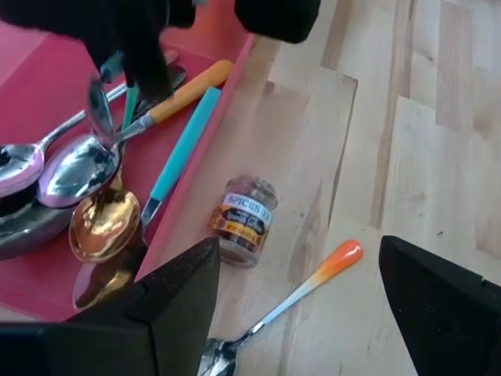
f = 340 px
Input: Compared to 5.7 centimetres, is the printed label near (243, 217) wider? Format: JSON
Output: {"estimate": false}
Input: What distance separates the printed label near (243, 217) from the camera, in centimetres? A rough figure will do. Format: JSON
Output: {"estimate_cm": 22}
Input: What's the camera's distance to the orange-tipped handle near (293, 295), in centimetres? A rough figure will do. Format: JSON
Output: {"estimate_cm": 24}
